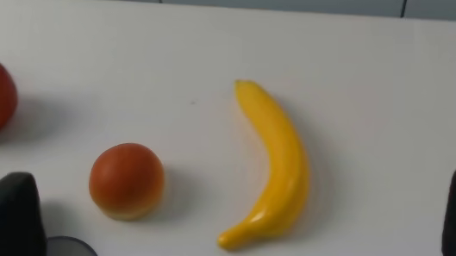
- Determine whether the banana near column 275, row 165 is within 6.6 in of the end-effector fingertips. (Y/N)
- N
